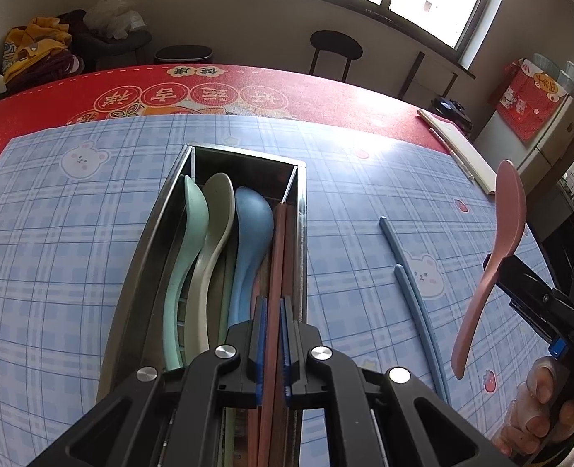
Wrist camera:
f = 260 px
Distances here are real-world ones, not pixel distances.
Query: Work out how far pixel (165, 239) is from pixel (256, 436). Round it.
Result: around 13cm
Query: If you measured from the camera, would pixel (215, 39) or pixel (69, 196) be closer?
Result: pixel (69, 196)
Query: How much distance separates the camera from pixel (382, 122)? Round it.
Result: around 40cm
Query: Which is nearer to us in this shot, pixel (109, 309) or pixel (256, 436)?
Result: pixel (256, 436)
